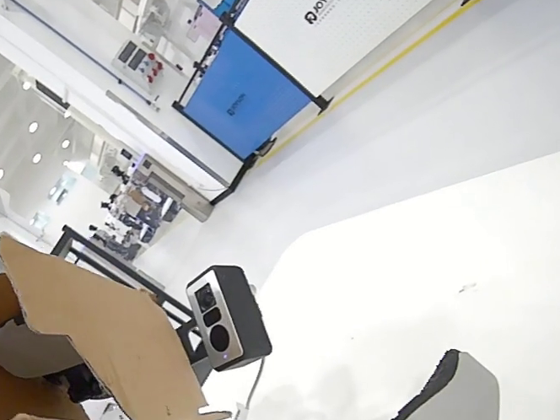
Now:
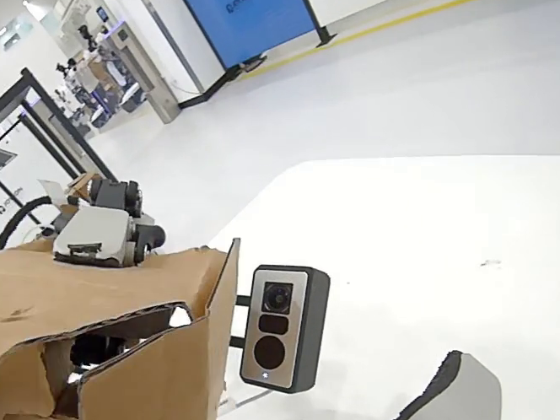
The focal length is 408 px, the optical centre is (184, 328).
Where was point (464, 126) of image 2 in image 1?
[478, 136]
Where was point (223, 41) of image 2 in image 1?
[233, 139]
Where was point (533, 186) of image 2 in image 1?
[493, 199]
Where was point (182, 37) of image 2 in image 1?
[198, 148]
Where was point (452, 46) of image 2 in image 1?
[442, 69]
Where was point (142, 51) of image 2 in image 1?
[167, 171]
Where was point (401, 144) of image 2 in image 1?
[421, 173]
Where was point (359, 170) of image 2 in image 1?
[349, 227]
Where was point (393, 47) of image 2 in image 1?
[387, 90]
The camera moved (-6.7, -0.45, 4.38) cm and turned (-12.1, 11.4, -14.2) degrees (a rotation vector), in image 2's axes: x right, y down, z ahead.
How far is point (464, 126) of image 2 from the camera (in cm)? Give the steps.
Same point in image 1: (478, 136)
Lens distortion: too large to triangulate
Estimated depth ≈ 156.3 cm
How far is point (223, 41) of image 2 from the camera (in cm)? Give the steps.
Same point in image 1: (233, 139)
Lens distortion: too large to triangulate
Estimated depth ≈ 372.1 cm
